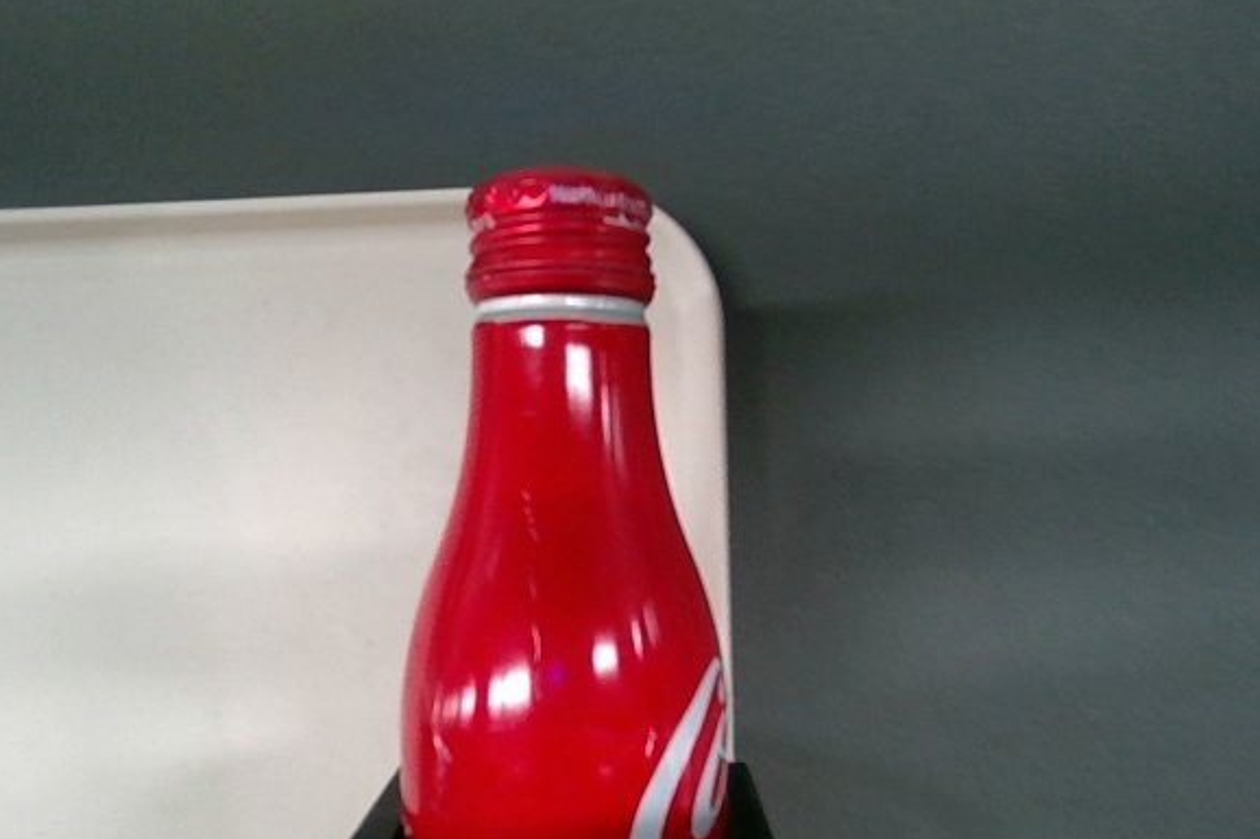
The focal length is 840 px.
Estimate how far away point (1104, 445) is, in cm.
21.5
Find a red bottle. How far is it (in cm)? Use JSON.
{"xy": [565, 698], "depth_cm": 11.3}
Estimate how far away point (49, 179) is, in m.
0.213
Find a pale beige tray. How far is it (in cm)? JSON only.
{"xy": [186, 415], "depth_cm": 21.7}
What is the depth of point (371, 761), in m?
0.224
